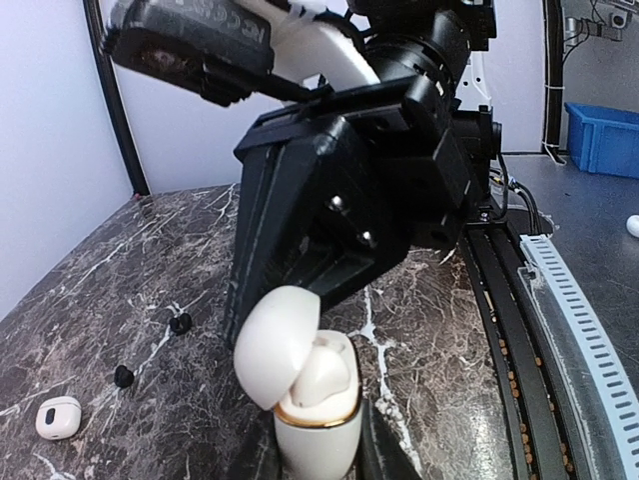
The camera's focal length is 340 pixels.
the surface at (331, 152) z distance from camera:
103 mm
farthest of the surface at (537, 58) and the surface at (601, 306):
The surface at (537, 58)
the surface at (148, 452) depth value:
224 mm
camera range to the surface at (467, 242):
413 mm
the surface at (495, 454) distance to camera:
185 mm
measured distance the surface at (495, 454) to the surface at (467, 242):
282 mm
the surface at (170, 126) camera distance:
761 mm
